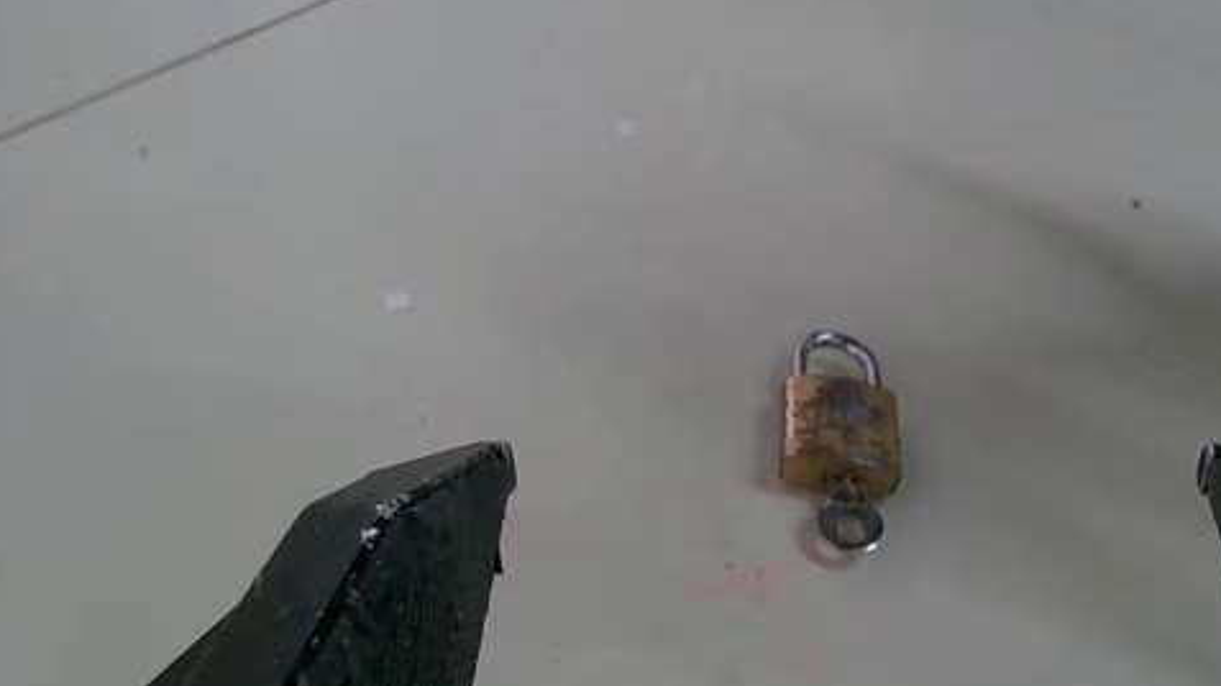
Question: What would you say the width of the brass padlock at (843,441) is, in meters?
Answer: 0.022 meters

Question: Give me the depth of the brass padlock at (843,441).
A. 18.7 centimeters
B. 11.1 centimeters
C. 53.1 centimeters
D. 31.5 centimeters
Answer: A.

